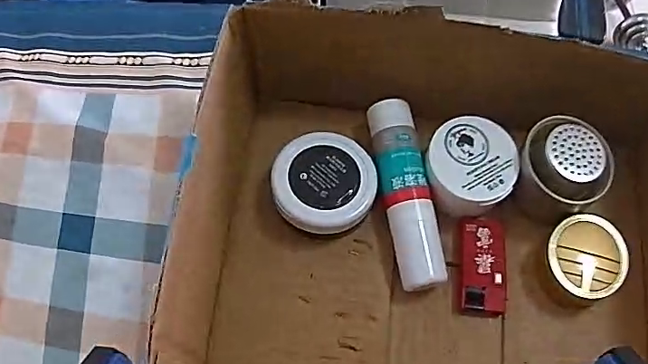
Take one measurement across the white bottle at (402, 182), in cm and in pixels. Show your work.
Physical size ≈ 14.0 cm
Endpoints: (383, 100), (426, 287)
Apparent size = √((426 − 383)² + (287 − 100)²) = 192 px
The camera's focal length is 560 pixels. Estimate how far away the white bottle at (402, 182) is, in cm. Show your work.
Depth = focal length × physical size / apparent size = 560 × 14.0 / 192 = 40.8 cm
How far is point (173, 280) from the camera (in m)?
0.28
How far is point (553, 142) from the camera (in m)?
0.38
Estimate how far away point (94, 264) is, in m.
0.38
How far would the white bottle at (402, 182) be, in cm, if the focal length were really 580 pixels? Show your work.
Depth = focal length × physical size / apparent size = 580 × 14.0 / 192 = 42.3 cm
